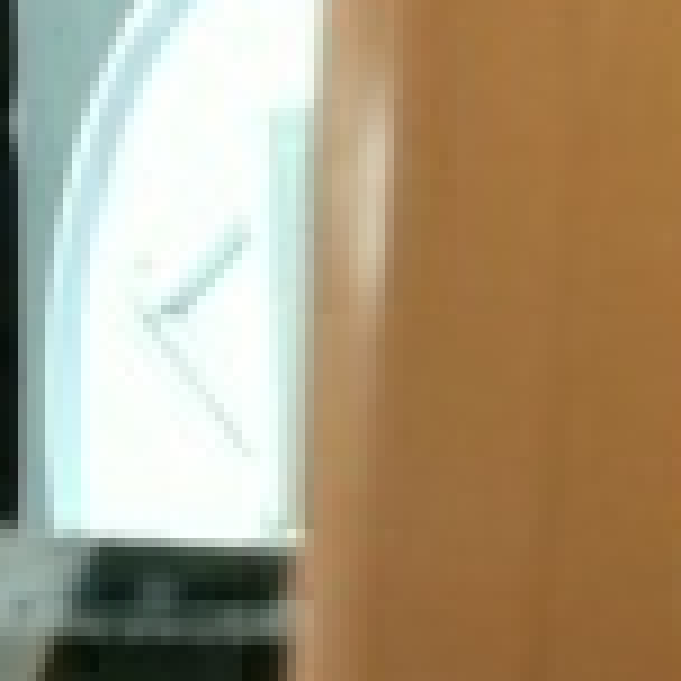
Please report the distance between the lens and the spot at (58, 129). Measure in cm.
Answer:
~48.0 cm
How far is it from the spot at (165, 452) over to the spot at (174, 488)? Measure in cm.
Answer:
~1.0 cm
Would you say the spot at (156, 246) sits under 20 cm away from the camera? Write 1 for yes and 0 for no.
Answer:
0
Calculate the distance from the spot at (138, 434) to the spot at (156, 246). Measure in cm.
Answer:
~5.0 cm
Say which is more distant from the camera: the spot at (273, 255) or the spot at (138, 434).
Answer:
The spot at (138, 434)
